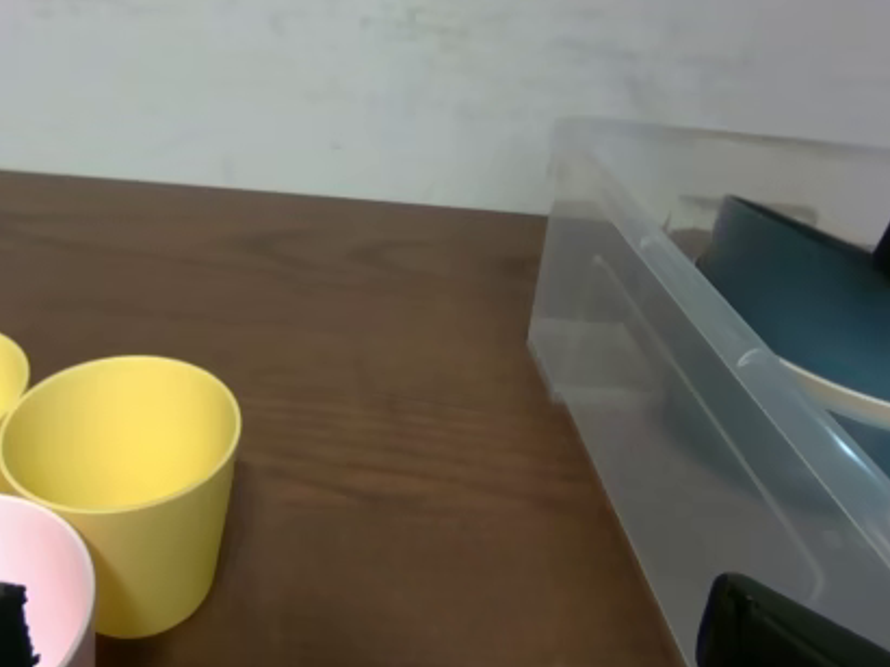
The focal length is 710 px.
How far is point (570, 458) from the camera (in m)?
0.37
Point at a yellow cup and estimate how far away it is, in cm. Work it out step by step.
Location: (122, 432)
Edge pixels: (77, 366), (208, 585)
Apparent span = sqrt((208 - 77)^2 + (585 - 366)^2) = 255 px
Real span ≈ 9.5 cm
Distance = focal length * real span / apparent span = 710 * 9.5 / 255 = 26.5 cm
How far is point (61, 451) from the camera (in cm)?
25.8
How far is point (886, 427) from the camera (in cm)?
30.1
